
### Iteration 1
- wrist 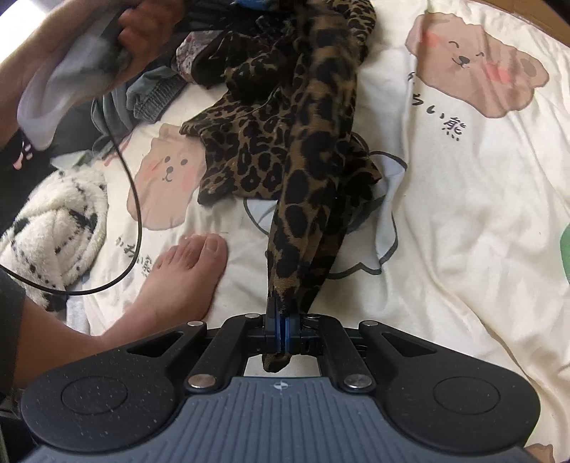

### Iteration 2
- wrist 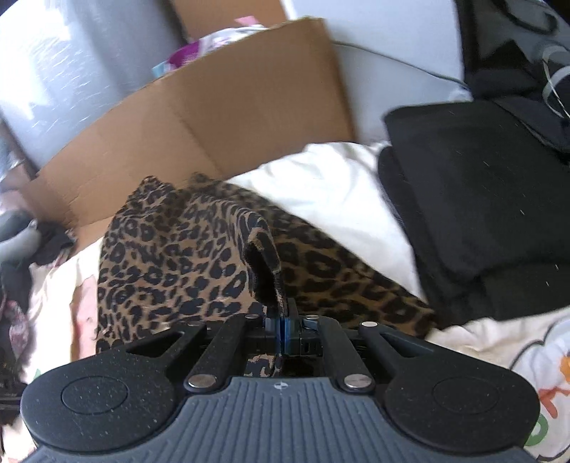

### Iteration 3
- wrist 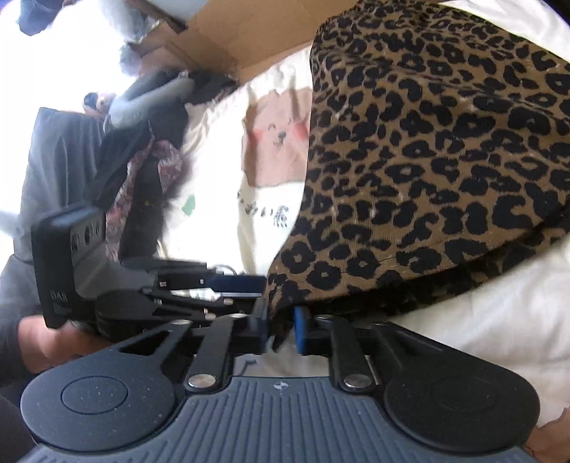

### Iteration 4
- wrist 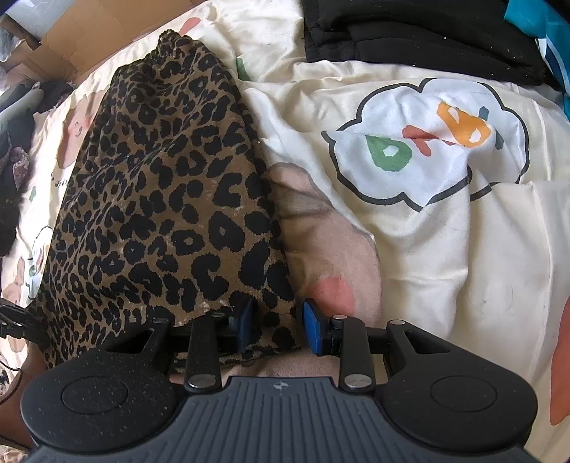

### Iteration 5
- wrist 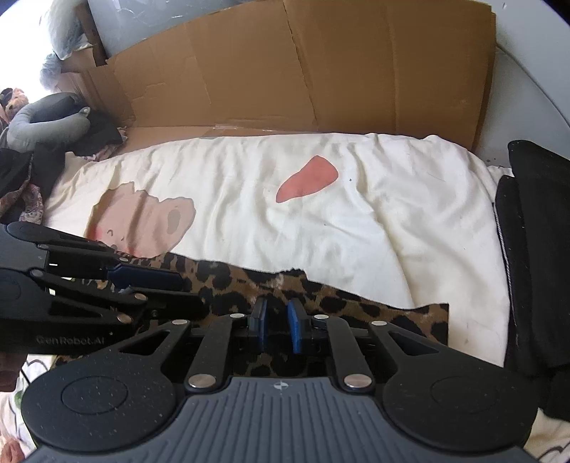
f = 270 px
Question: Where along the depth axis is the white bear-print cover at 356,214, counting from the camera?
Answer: About 24.0 centimetres from the camera.

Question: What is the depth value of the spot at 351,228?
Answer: About 23.2 centimetres from the camera.

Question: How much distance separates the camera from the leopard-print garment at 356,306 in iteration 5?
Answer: I'd say 14.1 centimetres.

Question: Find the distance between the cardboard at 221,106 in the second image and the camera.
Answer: That's 32.2 centimetres.

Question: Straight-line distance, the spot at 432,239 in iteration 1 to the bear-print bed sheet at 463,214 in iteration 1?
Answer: Approximately 3.2 centimetres.

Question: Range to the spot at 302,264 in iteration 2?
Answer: 23.2 centimetres or so.

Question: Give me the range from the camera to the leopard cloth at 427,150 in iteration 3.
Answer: About 16.9 centimetres.

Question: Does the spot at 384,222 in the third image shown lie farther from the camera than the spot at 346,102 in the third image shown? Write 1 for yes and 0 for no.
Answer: 0

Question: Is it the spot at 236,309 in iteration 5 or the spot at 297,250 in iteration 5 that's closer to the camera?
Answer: Going with the spot at 236,309 in iteration 5.

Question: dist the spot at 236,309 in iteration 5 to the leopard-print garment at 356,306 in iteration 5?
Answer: roughly 7.5 centimetres

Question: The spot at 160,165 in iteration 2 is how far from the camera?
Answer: About 42.7 centimetres.

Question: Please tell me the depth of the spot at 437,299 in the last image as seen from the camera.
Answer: It's roughly 17.6 centimetres from the lens.

